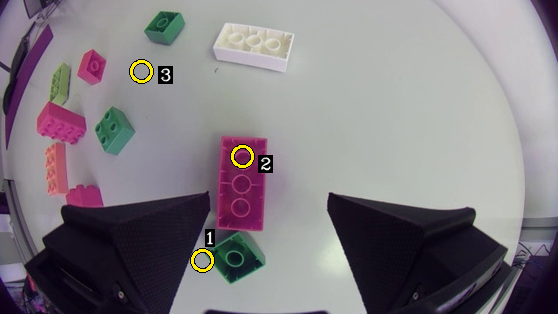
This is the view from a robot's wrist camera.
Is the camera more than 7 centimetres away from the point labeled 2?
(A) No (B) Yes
(B)
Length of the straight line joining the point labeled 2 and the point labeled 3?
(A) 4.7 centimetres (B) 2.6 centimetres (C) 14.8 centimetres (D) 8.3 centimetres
(C)
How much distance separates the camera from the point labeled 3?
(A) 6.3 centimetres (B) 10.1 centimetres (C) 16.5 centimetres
(C)
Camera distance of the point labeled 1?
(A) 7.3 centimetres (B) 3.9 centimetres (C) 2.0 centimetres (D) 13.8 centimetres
(D)
